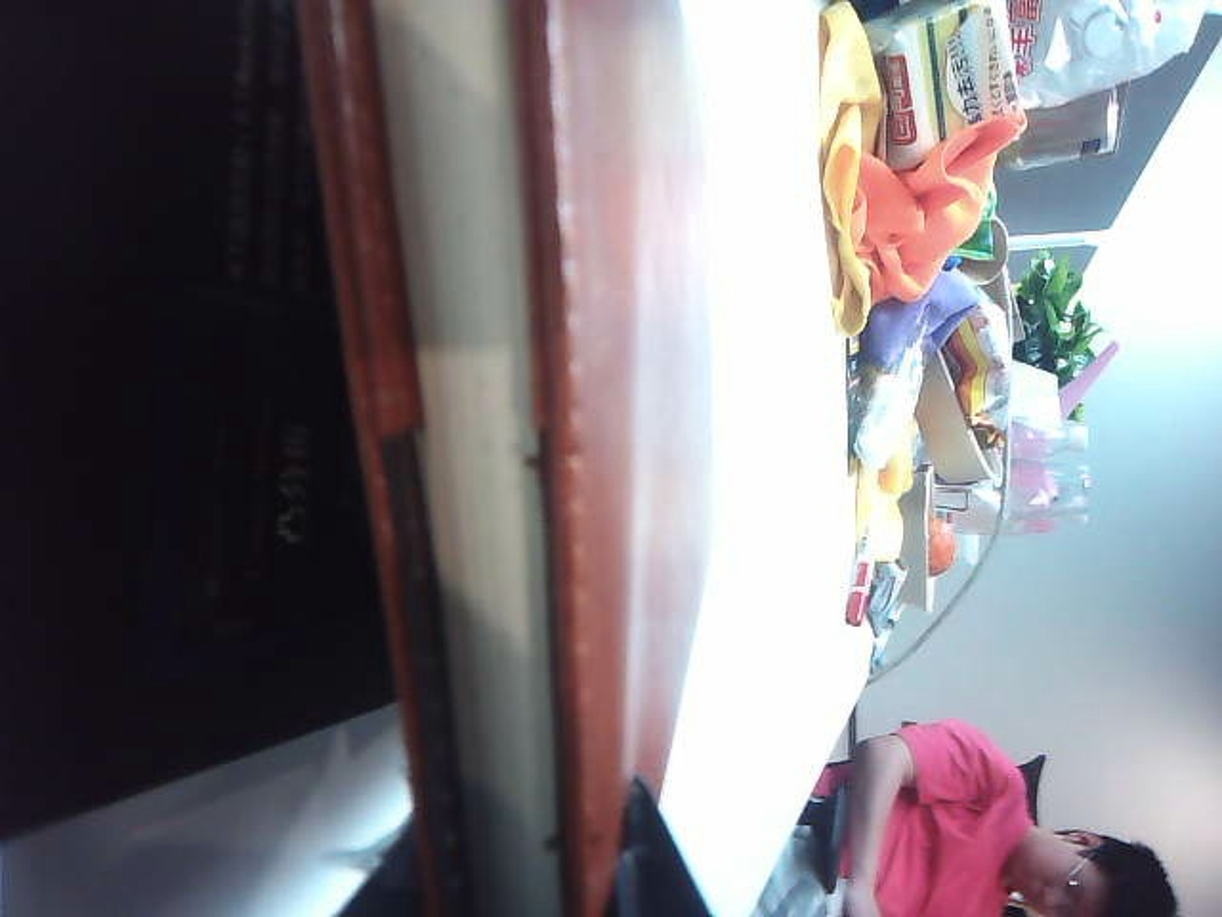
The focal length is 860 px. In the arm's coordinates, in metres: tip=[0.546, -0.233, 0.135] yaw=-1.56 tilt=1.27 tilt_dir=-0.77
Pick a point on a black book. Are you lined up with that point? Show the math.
Black book: pixel (189, 383)
Spot straight below the gripper: (149, 771)
Offset right in the picture ≈ -0.007 m (measured in the arm's xy plane; from this camera angle, the point appears right of the landing spot)
Offset up in the picture ≈ 0.052 m
Picture right, in the arm's axes = (cos(yaw), sin(yaw)) = (cos(-1.56), sin(-1.56)) = (0.011, -1.000)
Picture up, in the arm's axes = (-sin(yaw), cos(yaw)) = (1.000, 0.011)
Move = offset right × picture right + offset up × picture up = -0.007 × (0.011, -1.000) + 0.052 × (1.000, 0.011) = (0.052, 0.008) m
Goal = tip + move = (0.546, -0.233) + (0.052, 0.008) = (0.598, -0.225) m
Length of the move = √(0.052² + 0.008²) = 0.053 m
Lined up (within 0.02 m)? 0.053 ≥ 0.02, so no
